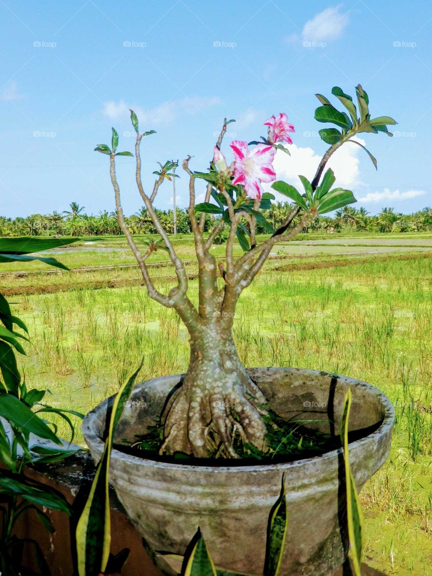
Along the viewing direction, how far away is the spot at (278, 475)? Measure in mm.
880 millimetres

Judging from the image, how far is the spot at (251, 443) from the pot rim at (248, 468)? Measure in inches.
9 inches

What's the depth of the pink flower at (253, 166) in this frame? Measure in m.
1.01 metres

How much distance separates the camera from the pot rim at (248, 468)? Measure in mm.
883 millimetres

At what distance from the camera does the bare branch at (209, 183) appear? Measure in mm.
1131 millimetres

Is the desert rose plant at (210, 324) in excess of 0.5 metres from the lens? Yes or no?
yes

